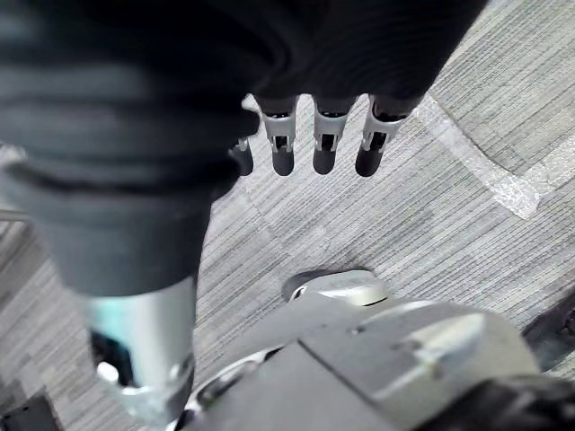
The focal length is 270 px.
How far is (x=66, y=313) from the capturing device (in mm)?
822

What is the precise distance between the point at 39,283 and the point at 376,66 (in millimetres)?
1136

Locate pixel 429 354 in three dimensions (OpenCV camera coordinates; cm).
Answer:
(5.9, 5.1, 10.7)

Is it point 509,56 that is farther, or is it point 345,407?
point 509,56

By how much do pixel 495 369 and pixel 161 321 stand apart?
11.6 centimetres

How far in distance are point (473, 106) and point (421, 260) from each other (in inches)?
12.65

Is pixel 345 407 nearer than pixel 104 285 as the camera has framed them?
No

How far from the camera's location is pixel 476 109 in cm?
53.3

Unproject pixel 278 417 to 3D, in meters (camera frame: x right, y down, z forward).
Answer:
(0.000, 0.074, 0.104)

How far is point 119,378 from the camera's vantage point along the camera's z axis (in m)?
0.08

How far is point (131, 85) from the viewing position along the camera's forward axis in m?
0.04

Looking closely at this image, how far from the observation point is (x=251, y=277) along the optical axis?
0.67 m

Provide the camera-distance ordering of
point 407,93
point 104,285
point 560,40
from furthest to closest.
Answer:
point 560,40 → point 407,93 → point 104,285

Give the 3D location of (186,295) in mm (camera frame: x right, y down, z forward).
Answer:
(-25, 19, 74)

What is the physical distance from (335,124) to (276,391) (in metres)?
0.14

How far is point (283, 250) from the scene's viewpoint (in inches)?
25.28

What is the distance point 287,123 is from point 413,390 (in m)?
0.13

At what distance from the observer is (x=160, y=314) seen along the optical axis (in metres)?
0.07

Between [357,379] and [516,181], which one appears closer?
[357,379]

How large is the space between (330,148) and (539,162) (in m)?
0.56

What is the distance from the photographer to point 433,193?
1.821 feet

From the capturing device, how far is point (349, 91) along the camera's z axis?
0.287 ft

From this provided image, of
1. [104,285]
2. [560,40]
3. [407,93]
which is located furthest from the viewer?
[560,40]
